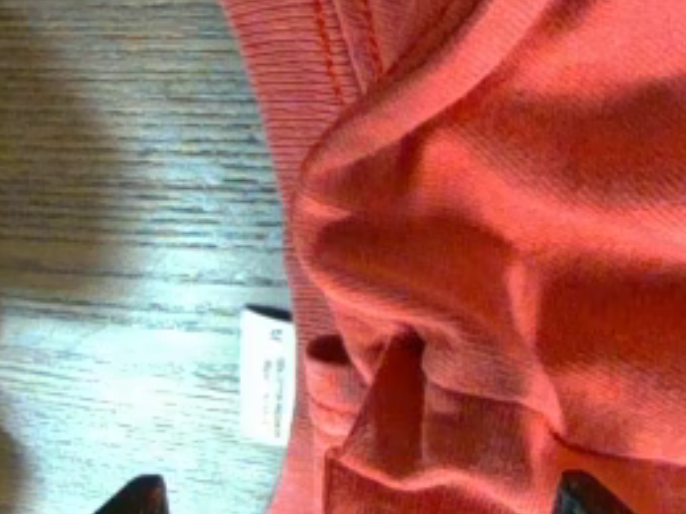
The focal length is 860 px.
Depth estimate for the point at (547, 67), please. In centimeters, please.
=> About 10.8 centimeters from the camera.
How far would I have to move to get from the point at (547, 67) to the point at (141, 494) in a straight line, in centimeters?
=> I get 7.0 centimeters.
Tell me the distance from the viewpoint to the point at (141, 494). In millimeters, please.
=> 88 millimeters from the camera.
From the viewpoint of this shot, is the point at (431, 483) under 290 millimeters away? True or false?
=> true
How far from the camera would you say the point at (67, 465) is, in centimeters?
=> I'd estimate 20.8 centimeters.
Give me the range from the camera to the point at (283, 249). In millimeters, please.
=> Its depth is about 150 millimeters.
